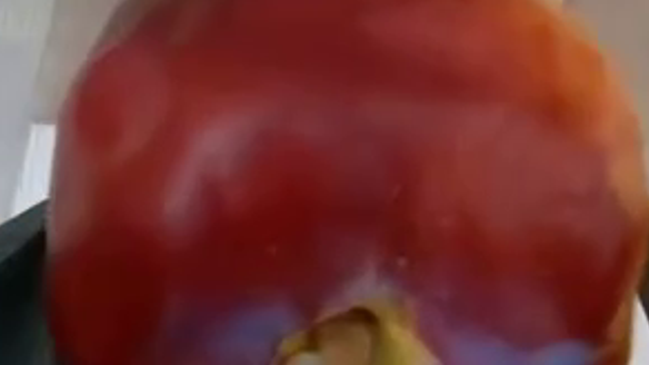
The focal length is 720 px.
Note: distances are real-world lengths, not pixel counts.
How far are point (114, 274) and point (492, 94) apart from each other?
43 millimetres

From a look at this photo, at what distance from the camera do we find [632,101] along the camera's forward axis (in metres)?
0.149

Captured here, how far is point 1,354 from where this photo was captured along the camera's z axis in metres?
0.079

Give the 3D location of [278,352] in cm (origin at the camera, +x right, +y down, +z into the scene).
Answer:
(-0.5, 1.7, 7.4)

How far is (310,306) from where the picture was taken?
2.88 inches

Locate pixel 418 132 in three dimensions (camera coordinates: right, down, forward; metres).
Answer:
(0.009, -0.005, 0.072)

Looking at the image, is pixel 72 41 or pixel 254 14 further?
pixel 72 41

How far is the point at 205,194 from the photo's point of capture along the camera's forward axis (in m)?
0.072

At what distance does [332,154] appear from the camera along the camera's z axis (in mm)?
71

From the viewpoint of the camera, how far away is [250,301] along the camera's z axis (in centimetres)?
7.3

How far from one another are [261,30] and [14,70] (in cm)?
8.3

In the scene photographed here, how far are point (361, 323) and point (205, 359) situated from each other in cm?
1.6

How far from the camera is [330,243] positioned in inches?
2.85

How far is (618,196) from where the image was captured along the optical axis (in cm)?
8.0

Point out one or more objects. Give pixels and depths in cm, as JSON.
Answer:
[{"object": "red apple", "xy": [350, 223], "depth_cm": 7.2}]

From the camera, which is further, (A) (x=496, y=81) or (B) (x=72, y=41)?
(B) (x=72, y=41)

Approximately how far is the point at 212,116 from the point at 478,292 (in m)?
0.032
